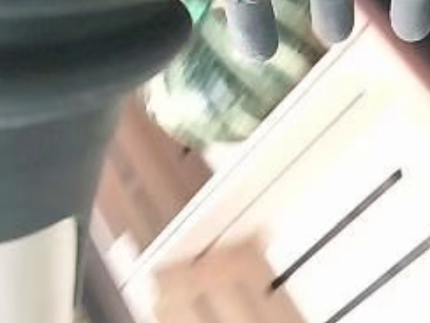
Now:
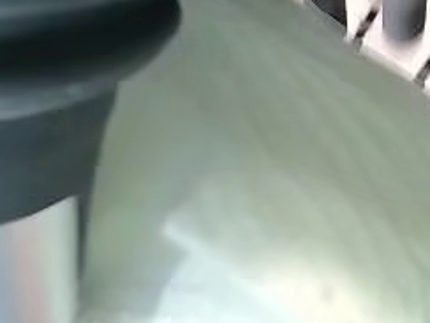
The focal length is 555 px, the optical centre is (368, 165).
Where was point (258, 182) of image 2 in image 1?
out of view
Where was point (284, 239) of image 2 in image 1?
out of view
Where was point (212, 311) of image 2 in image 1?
out of view
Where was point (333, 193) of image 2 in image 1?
out of view
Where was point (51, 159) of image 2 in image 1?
on the gripper
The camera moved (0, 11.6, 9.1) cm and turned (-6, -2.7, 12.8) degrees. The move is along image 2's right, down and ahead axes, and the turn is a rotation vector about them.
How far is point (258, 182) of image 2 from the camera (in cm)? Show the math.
In image 1: out of view, so can't triangulate
Depth ≈ 8.9 cm
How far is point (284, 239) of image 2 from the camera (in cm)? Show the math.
In image 1: out of view, so can't triangulate
Depth ≈ 9.0 cm
